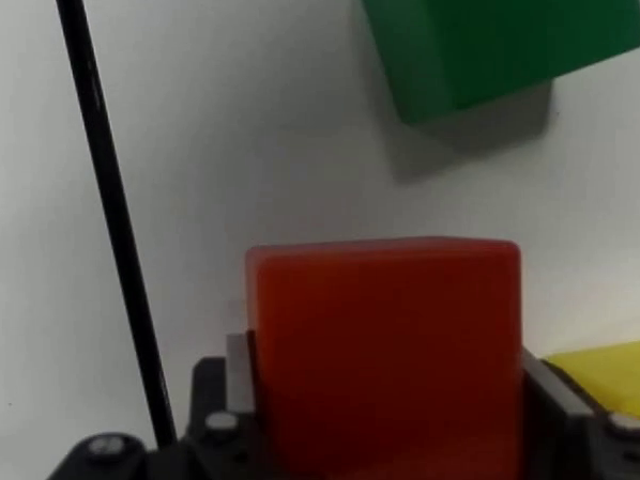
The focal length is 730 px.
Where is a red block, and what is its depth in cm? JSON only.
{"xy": [383, 316], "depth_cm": 14.3}
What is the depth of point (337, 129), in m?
0.224
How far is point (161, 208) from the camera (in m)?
0.226
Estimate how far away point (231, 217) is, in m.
0.227
